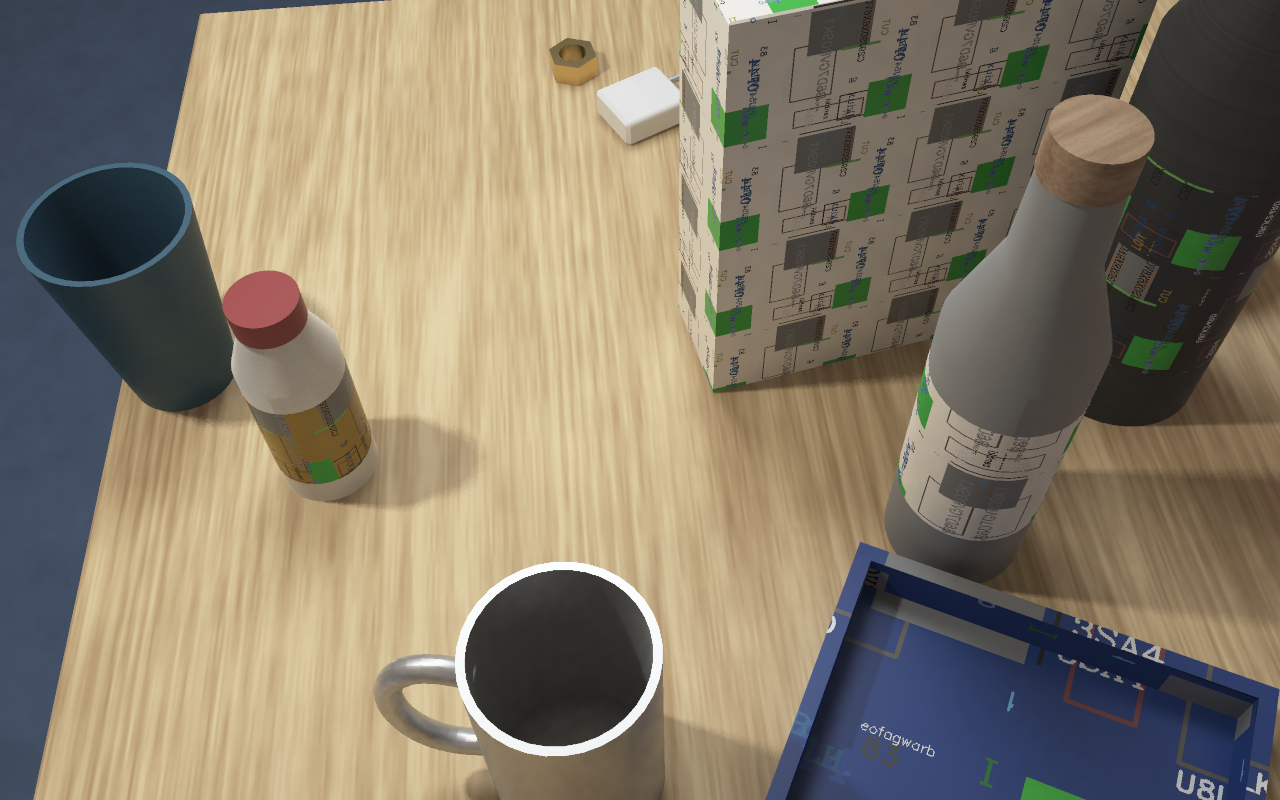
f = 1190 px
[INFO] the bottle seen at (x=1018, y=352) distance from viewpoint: 39.7 centimeters
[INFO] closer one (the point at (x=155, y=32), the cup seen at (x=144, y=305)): the cup seen at (x=144, y=305)
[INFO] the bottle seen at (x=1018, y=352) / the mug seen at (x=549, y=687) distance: 22.1 centimeters
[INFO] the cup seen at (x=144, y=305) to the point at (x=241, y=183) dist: 18.3 centimeters
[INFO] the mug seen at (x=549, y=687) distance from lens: 47.4 centimeters
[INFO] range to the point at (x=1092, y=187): 34.7 centimeters
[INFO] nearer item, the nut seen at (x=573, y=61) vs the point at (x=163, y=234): the point at (x=163, y=234)
